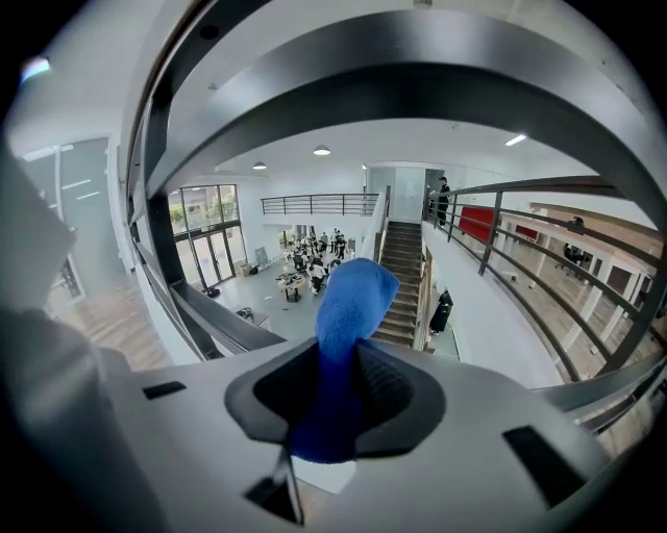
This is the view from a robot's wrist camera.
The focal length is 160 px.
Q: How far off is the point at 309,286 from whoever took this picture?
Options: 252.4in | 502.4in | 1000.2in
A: 252.4in
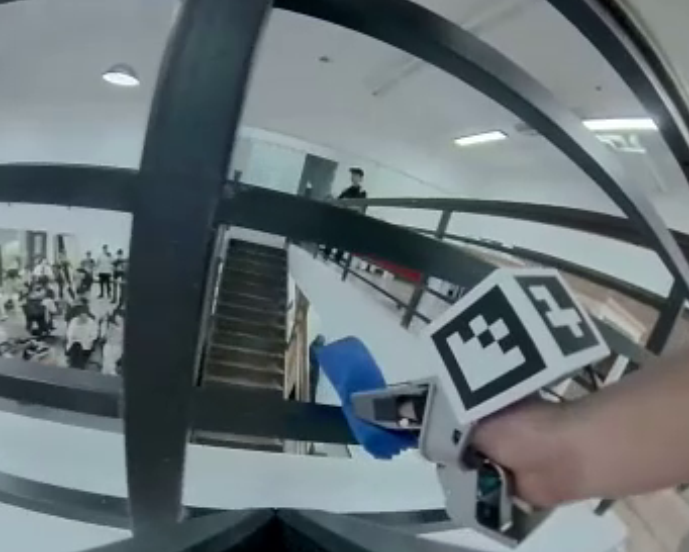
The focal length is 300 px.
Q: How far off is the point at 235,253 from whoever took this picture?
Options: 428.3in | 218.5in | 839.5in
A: 218.5in
